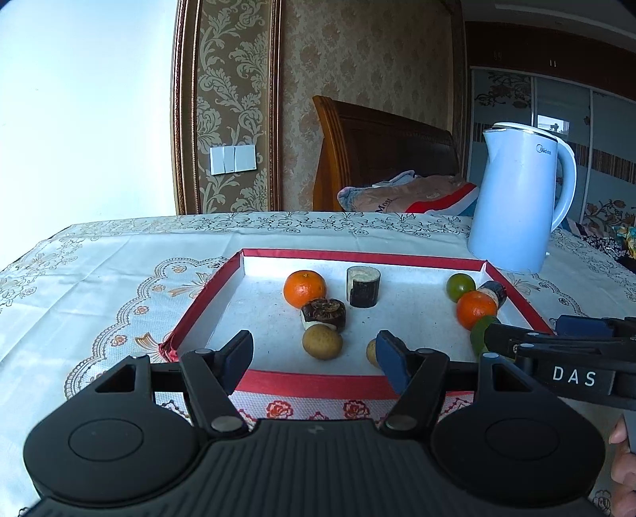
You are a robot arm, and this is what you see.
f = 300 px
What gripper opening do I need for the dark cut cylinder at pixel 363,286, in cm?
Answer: 3.3 cm.
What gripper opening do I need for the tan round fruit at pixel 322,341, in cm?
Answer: 3.3 cm.
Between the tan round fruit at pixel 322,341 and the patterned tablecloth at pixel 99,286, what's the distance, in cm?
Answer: 30.8 cm.
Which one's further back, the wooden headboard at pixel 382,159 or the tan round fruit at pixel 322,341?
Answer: The wooden headboard.
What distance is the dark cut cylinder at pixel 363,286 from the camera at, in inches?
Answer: 11.5 in.
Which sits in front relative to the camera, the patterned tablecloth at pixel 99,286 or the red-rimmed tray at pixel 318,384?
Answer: The red-rimmed tray.
